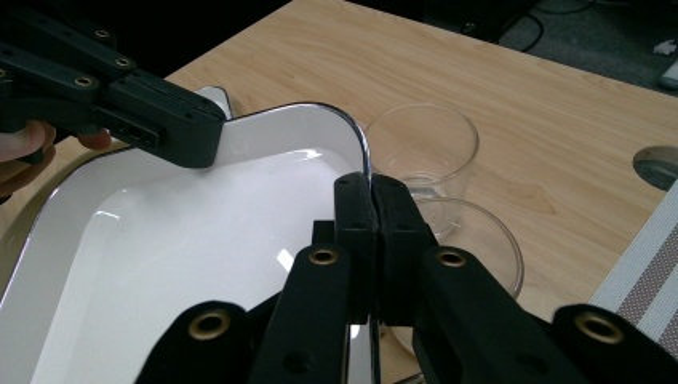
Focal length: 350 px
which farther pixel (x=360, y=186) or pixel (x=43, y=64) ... pixel (x=43, y=64)
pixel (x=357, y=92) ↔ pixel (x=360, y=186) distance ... 32.2 cm
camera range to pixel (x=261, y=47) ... 50.8 cm
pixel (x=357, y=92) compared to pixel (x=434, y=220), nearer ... pixel (x=434, y=220)
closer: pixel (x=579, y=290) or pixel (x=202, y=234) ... pixel (x=202, y=234)
